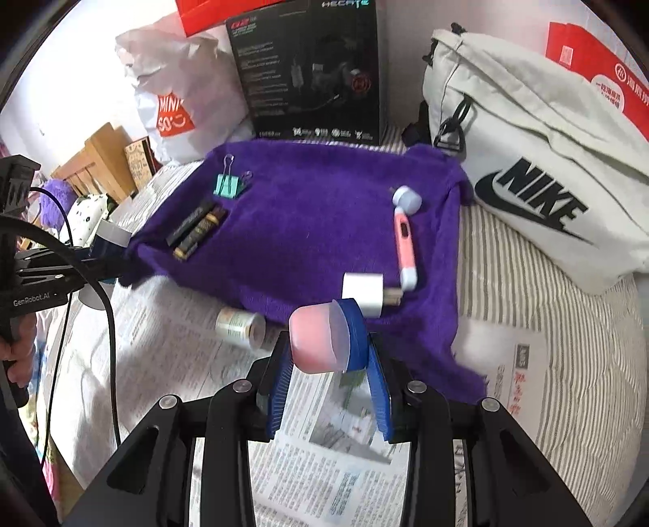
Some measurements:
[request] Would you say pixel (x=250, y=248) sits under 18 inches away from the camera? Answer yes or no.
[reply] Yes
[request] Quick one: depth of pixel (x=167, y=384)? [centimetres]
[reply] Somewhere near 17.7 centimetres.
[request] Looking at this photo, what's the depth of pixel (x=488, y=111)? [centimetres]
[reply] 16.3 centimetres from the camera.
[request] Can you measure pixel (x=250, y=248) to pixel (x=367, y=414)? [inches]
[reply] Just about 7.3 inches.
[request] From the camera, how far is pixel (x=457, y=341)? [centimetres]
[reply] Close to 17.2 centimetres.
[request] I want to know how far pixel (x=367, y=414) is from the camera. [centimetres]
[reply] I'd estimate 15.7 centimetres.
